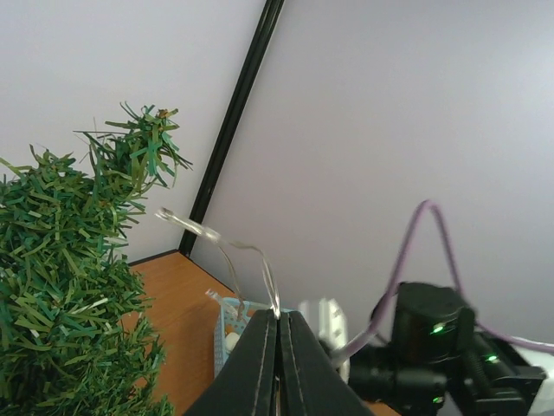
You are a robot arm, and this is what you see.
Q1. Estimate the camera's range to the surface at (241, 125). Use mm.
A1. Around 903 millimeters.

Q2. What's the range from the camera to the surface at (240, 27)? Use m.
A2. 0.769 meters.

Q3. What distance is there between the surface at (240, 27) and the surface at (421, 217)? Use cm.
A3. My estimate is 58.7 centimeters.

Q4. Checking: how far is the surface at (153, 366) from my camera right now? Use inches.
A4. I'd say 9.2 inches.

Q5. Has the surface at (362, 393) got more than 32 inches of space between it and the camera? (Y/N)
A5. N

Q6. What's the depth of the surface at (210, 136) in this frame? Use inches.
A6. The camera is 34.7 inches from the surface at (210, 136).

